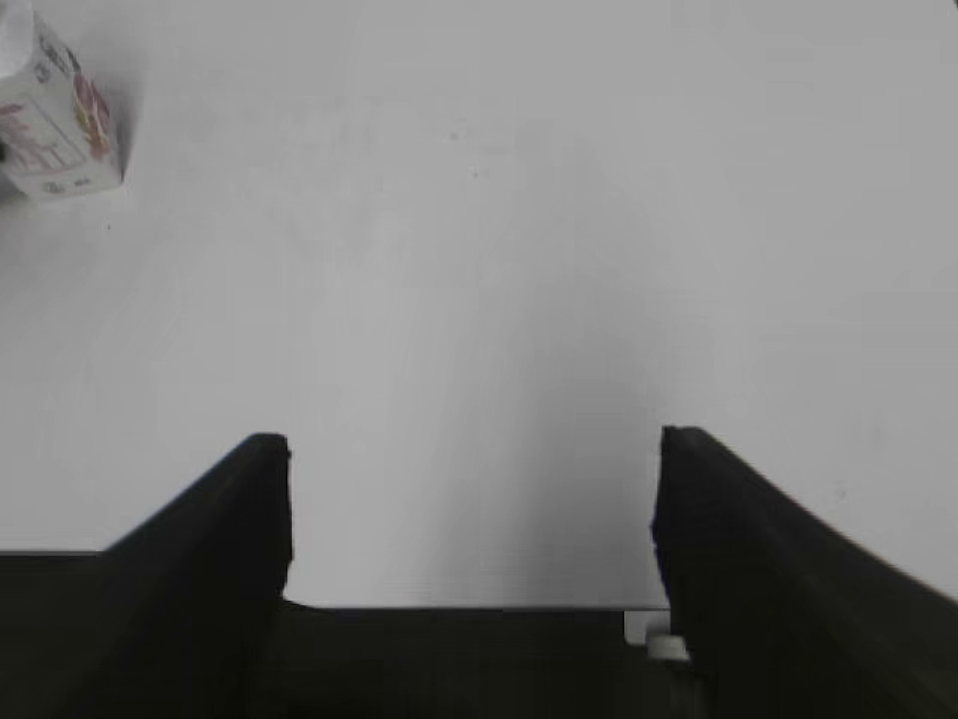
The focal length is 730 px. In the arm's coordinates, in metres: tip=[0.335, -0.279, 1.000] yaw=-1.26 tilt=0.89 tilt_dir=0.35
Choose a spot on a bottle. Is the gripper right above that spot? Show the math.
Bottle: pixel (53, 114)
Spot straight below the gripper: (491, 622)
Offset right in the image ≈ -0.211 m
Offset up in the image ≈ 0.235 m
Image right, in the arm's axes = (cos(yaw), sin(yaw)) = (cos(-1.26), sin(-1.26)) = (0.306, -0.952)
Image up, in the arm's axes = (-sin(yaw), cos(yaw)) = (0.952, 0.306)
Move = offset right · image right + offset up · image up = -0.211 · (0.306, -0.952) + 0.235 · (0.952, 0.306) = (0.159, 0.273) m
New position = tip + move = (0.335, -0.279) + (0.159, 0.273) = (0.494, -0.006) m
Distance to move = √(0.159² + 0.273²) = 0.316 m
Lined up (within 0.02 m)? 0.316 ≥ 0.02, so no
